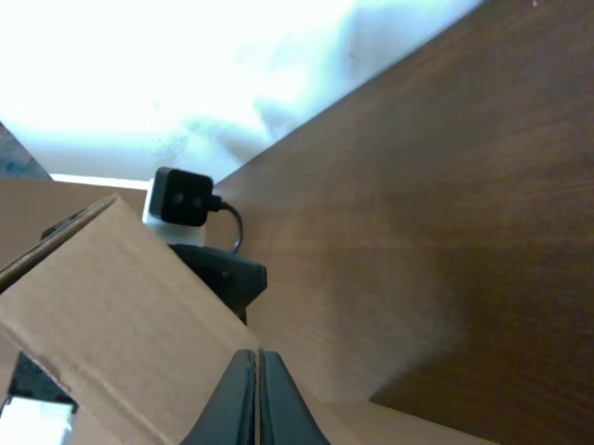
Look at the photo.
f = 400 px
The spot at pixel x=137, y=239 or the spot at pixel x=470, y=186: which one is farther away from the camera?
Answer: The spot at pixel x=470, y=186
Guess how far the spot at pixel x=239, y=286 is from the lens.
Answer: Around 25.4 cm
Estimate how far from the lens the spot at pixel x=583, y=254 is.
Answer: Around 19.3 cm
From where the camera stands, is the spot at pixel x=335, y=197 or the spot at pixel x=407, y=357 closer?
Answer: The spot at pixel x=407, y=357
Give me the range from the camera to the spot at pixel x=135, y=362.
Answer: Around 10.0 cm
